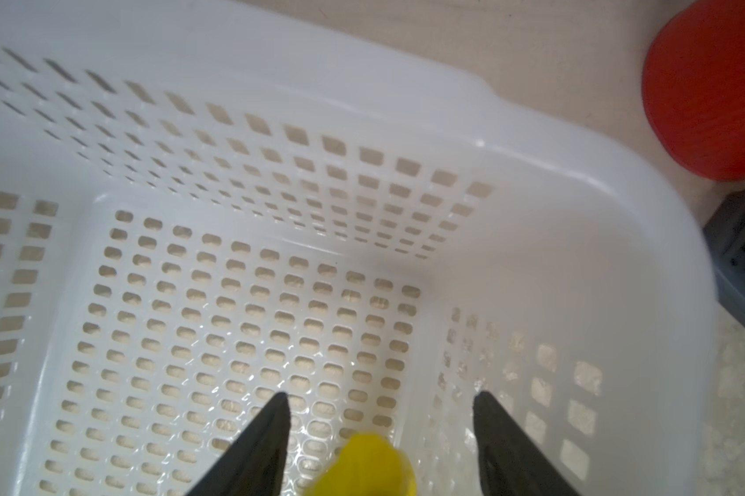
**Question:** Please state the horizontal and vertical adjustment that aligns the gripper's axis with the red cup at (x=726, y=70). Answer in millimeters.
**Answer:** 163 mm to the right / 94 mm up.

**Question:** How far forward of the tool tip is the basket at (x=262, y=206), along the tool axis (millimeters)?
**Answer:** 79 mm.

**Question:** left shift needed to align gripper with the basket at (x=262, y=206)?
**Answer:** Yes.

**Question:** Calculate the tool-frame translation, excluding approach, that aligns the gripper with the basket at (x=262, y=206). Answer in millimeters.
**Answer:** 62 mm to the left / 38 mm up.

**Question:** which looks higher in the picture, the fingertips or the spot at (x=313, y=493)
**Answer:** The fingertips.

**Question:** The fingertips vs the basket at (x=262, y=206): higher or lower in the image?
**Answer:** Lower.

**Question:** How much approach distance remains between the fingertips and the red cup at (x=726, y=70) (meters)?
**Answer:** 0.100 m.

